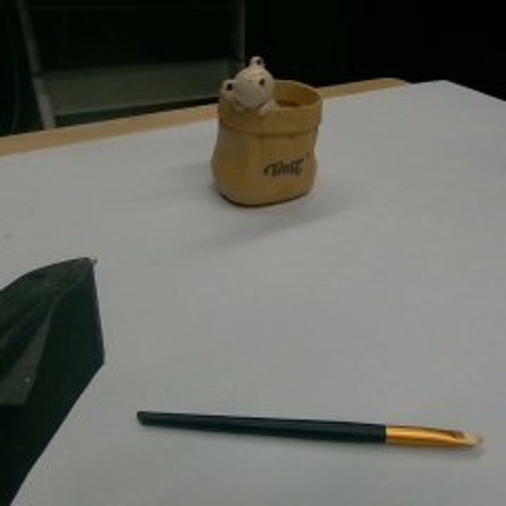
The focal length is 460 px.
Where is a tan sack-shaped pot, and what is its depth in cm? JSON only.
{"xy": [264, 163], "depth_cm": 33.2}
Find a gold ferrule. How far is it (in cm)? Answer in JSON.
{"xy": [414, 437], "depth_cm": 19.9}
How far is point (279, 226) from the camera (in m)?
0.34
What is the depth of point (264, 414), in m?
0.21
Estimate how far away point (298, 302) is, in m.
0.27
